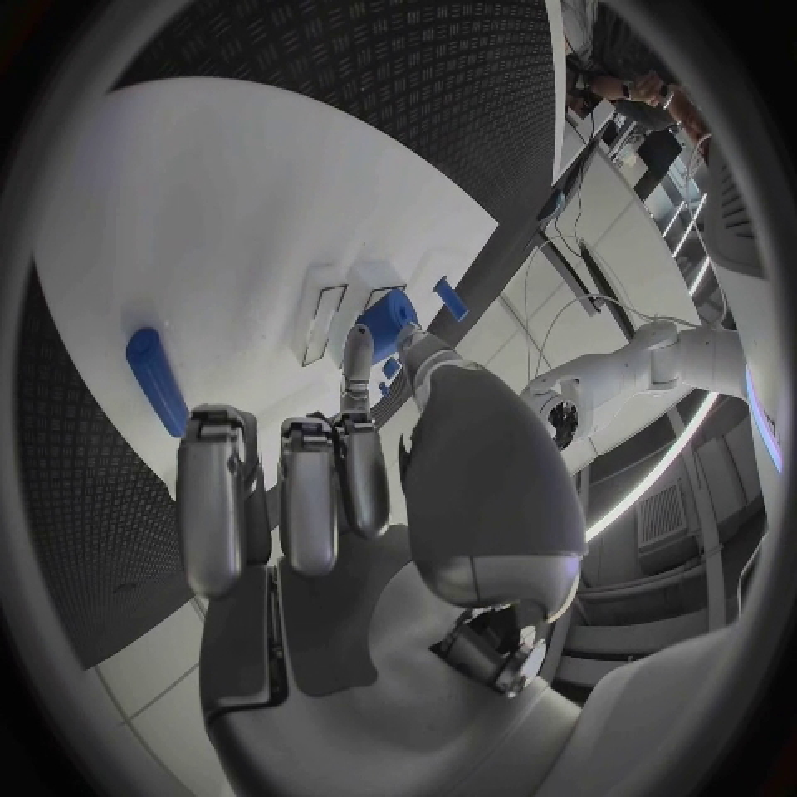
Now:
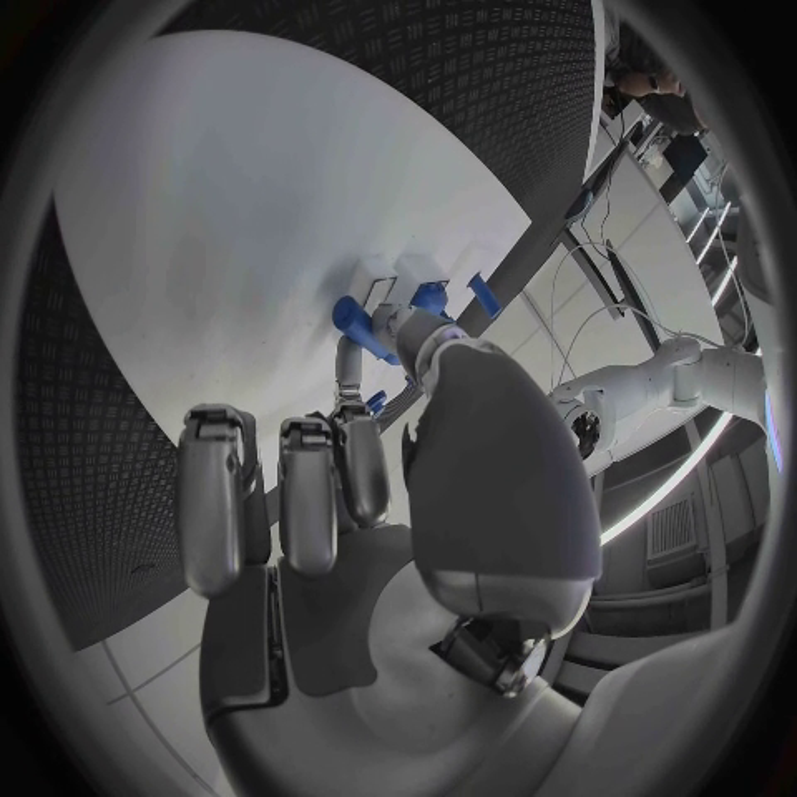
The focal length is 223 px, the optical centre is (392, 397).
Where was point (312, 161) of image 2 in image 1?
[252, 182]
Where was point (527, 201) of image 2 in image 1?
[491, 204]
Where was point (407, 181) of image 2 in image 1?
[351, 191]
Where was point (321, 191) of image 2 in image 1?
[263, 209]
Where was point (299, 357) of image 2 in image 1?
[259, 368]
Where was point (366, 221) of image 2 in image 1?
[312, 233]
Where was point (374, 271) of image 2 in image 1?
[323, 280]
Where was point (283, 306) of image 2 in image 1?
[237, 319]
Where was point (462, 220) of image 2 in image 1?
[418, 224]
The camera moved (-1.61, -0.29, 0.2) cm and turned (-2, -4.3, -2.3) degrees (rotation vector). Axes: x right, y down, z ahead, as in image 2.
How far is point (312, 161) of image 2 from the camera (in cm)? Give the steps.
In image 1: (252, 182)
Lens distortion: too large to triangulate
Depth ≈ 5.2 cm
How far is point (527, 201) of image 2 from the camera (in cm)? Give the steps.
In image 1: (491, 204)
Lens distortion: too large to triangulate
Depth ≈ 18.5 cm
